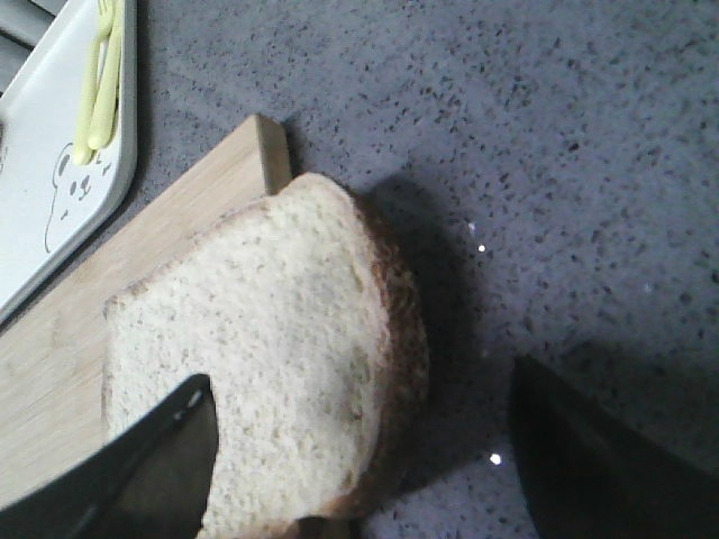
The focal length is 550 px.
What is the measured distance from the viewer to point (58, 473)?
0.259 m

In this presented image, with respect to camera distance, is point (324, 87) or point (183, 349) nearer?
point (183, 349)

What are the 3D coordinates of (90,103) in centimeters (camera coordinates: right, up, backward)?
(-18.1, 10.4, -38.0)

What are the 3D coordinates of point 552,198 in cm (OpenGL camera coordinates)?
(5.3, 1.6, -15.0)

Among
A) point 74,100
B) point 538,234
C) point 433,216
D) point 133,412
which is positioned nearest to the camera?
point 538,234

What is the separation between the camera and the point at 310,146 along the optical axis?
0.744ft

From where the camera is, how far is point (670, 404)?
0.393 ft

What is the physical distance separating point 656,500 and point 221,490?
12.3 cm

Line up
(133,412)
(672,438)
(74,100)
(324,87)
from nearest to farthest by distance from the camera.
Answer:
1. (672,438)
2. (133,412)
3. (324,87)
4. (74,100)

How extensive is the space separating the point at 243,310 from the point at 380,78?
103 millimetres

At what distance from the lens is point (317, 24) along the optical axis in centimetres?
24.8

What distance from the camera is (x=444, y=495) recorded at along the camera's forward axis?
147 mm

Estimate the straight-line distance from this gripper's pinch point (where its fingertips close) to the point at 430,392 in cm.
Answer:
4.6

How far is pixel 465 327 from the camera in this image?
0.157 metres

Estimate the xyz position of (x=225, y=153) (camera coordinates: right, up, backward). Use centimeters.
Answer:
(-5.6, 4.4, -23.6)

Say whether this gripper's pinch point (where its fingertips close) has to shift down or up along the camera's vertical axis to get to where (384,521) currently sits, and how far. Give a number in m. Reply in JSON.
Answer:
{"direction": "down", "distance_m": 0.043}

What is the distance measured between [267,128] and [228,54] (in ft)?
0.298

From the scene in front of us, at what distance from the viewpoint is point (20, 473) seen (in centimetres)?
28.6

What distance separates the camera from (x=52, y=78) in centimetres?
48.6

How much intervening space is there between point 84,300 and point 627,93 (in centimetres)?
26.4

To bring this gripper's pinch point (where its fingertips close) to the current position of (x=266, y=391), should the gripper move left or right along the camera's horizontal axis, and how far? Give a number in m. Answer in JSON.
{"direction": "left", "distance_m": 0.028}

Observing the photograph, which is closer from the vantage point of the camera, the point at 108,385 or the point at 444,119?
the point at 444,119

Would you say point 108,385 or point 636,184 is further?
point 108,385

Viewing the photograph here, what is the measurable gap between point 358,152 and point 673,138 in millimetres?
105

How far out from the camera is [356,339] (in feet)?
0.460

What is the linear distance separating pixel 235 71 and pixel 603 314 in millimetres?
223

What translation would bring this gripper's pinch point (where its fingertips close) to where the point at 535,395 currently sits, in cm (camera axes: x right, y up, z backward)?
(2.9, 0.7, 1.8)
